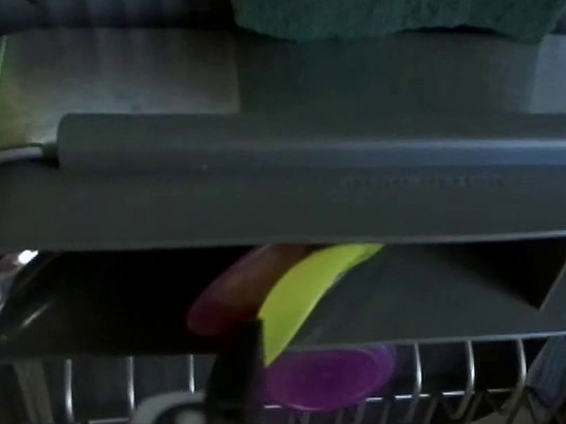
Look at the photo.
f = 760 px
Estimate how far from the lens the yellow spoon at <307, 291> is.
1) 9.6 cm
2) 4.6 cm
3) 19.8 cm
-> 3
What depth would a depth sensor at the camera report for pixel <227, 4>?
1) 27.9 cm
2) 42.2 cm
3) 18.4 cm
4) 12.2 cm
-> 1
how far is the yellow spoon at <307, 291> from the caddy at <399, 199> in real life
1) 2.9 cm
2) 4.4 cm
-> 2
